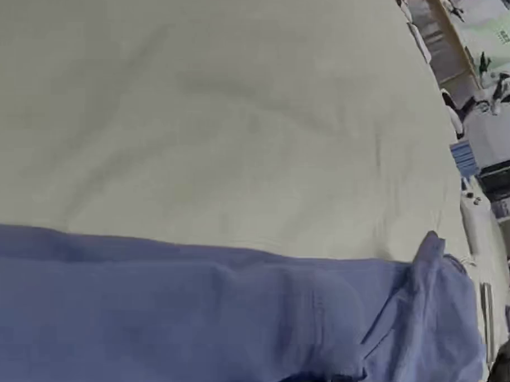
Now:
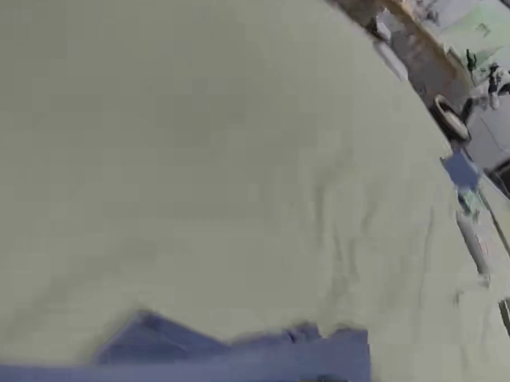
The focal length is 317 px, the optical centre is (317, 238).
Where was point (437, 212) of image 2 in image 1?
[446, 187]
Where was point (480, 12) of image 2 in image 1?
[504, 20]
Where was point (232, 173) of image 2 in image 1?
[318, 88]
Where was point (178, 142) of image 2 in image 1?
[278, 41]
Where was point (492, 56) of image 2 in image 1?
[505, 65]
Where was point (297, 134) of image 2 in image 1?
[361, 76]
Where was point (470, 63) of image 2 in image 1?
[482, 65]
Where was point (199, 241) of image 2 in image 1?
[294, 137]
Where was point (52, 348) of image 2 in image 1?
[145, 200]
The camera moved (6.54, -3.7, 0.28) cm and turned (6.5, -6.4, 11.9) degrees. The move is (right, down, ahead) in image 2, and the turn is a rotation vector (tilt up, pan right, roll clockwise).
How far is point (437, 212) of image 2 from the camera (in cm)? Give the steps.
Same point in image 1: (446, 187)
Lens distortion: too large to triangulate
Estimated depth ≈ 48.3 cm
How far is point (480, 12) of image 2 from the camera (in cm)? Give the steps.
Same point in image 1: (504, 20)
Lens distortion: too large to triangulate
Estimated depth ≈ 390.7 cm
